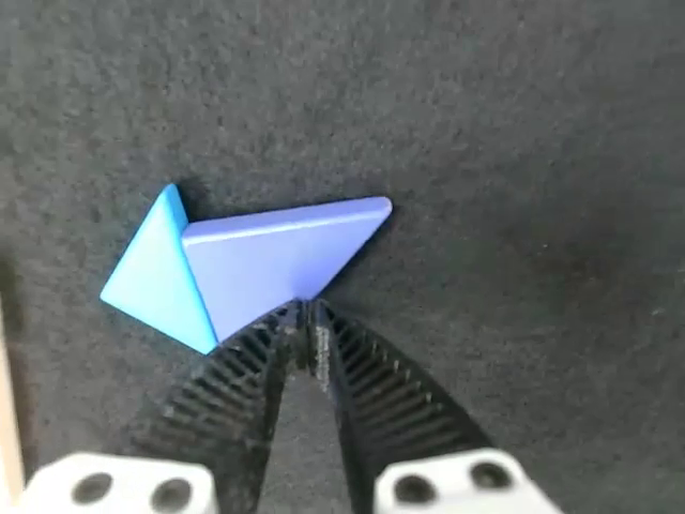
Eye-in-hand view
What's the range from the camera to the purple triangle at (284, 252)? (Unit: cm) Depth: 11.3 centimetres.
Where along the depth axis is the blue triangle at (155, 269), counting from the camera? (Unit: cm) That's 11.6 centimetres.
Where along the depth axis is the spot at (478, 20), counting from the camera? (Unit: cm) I'd estimate 9.4 centimetres.
